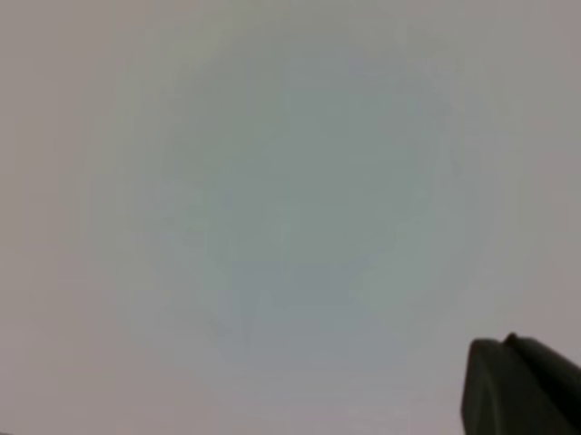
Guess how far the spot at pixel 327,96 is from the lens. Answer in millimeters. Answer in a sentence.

The range from the camera to the spot at pixel 327,96 is 352 millimeters.

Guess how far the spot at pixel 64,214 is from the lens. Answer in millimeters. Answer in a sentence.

The range from the camera to the spot at pixel 64,214 is 383 millimeters.

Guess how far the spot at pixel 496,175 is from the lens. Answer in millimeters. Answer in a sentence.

The range from the camera to the spot at pixel 496,175 is 377 millimeters.

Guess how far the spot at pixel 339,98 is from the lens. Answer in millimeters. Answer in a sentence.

The range from the camera to the spot at pixel 339,98 is 353 millimeters.

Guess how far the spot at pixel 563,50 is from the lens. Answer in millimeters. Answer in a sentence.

The range from the camera to the spot at pixel 563,50 is 343 millimeters.

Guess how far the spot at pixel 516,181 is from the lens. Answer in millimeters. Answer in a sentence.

The range from the camera to the spot at pixel 516,181 is 379 millimeters.

